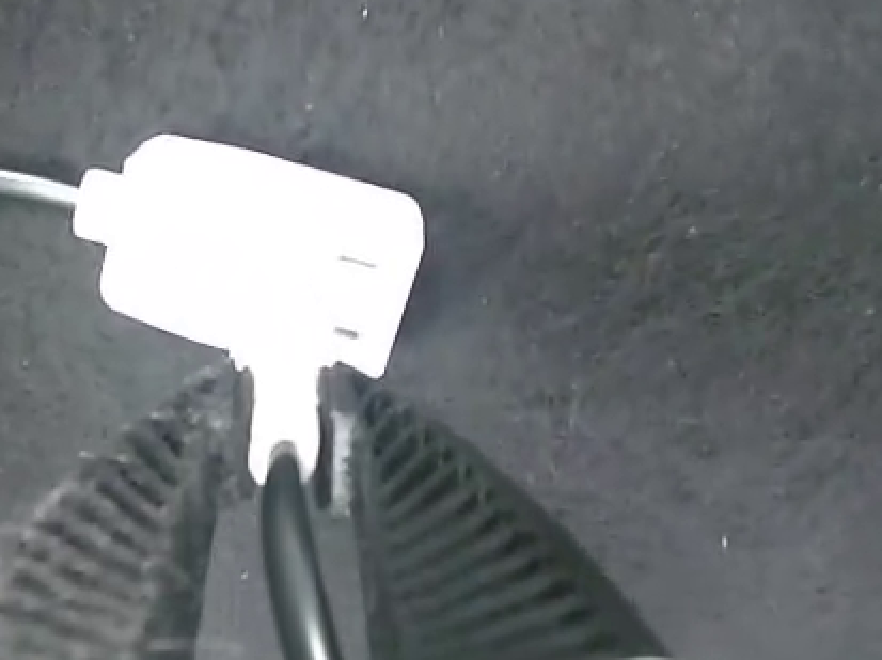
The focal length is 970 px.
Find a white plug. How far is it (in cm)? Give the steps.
Position in the image: (257, 257)
Endpoints: (100, 271), (388, 354)
Size in the image = sqrt((388 - 100)**2 + (354 - 271)**2) = 300 px
Physical size ~ 4.9 cm
Depth = focal length * physical size / size in the image = 970 * 4.9 / 300 = 15.8 cm
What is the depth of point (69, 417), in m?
0.179
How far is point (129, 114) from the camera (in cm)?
16.1
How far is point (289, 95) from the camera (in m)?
0.159
